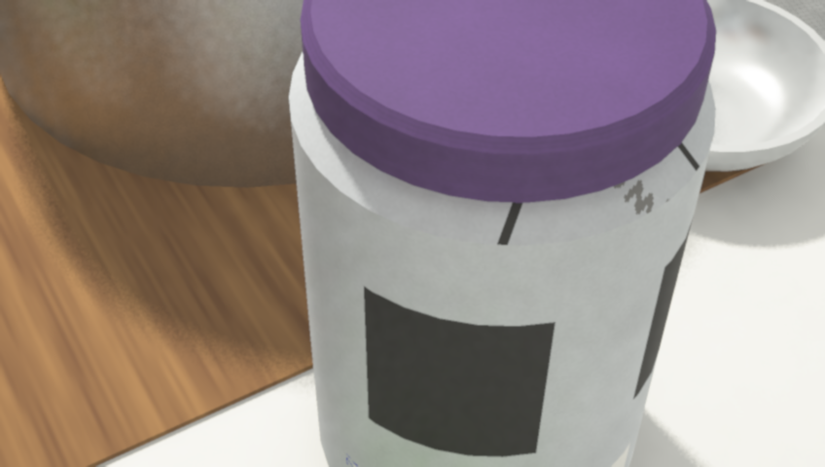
Of the two, the spot at (800,81) and the spot at (353,248), the one nearest the camera is the spot at (353,248).
Looking at the spot at (583,27) and the spot at (120,174), the camera sits closer to the spot at (583,27).
The spot at (47,17) has a depth from the camera of 34.1 cm.
Compared with the spot at (497,153), the spot at (345,437) is farther from the lens by 8.0 cm.
The estimated distance from the spot at (583,27) to the spot at (47,17) is 18.9 cm.
Measured in 3D, the distance from the spot at (345,437) to the spot at (120,174) is 14.7 cm.
